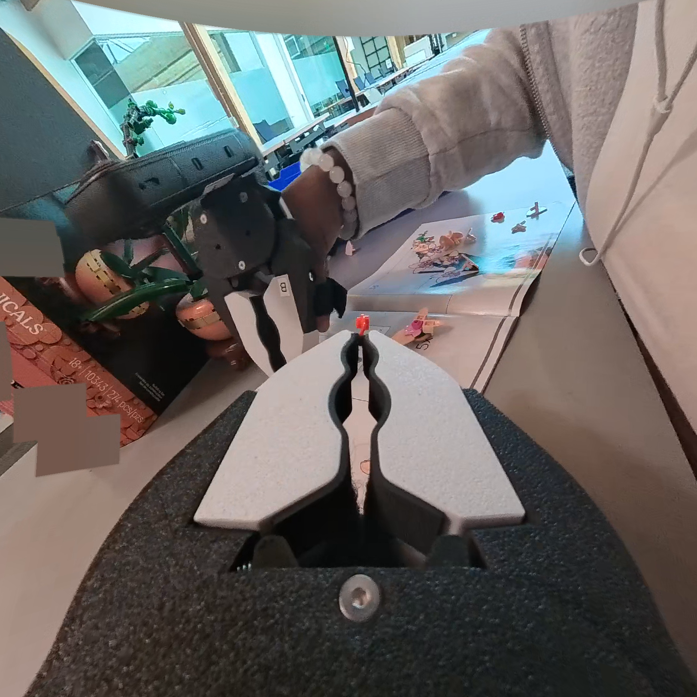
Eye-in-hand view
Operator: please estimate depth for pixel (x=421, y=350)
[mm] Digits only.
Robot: 256
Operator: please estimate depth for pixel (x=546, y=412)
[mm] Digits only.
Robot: 176
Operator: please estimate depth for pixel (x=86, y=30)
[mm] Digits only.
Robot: 4047
